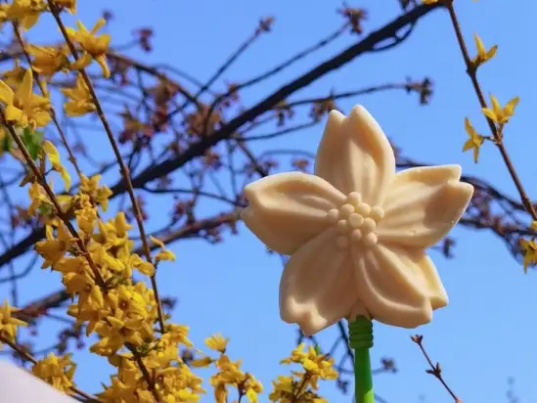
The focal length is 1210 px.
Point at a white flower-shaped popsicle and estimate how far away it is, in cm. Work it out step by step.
Pixel: (356, 228)
Edges: (354, 109), (360, 313)
Size in pixels = √((360 - 354)² + (313 - 109)²) = 204 px
Real size ≈ 8.2 cm
Distance = focal length · real size / size in pixels = 1210 · 8.2 / 204 = 48.6 cm
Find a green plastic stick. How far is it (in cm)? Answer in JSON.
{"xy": [363, 369], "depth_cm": 48.3}
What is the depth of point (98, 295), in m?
0.575
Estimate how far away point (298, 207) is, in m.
0.486
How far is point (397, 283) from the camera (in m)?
0.485
